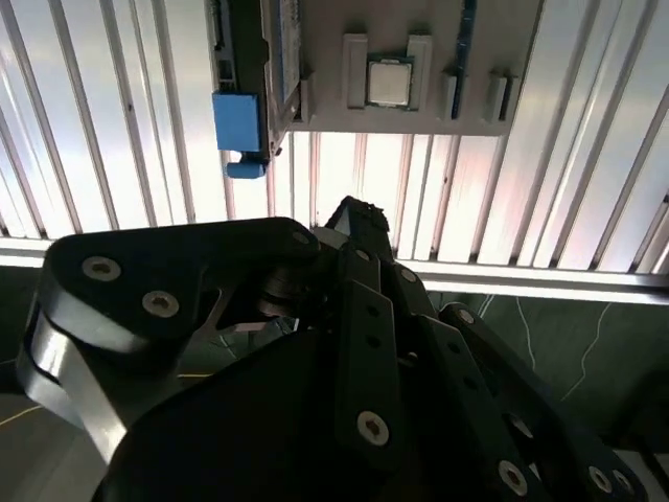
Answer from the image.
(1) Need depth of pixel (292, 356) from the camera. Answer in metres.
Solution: That's 0.080m.
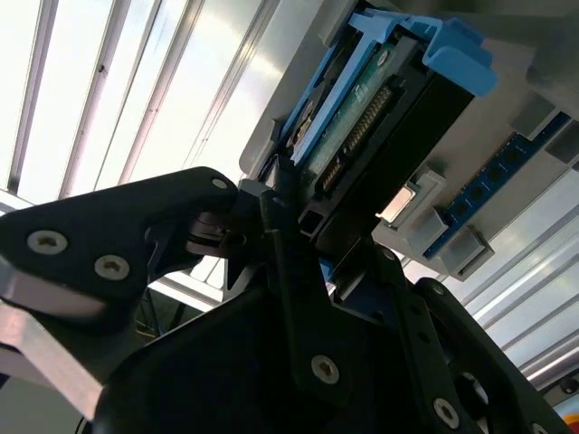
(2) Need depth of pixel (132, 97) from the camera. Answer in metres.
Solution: That's 0.254m.
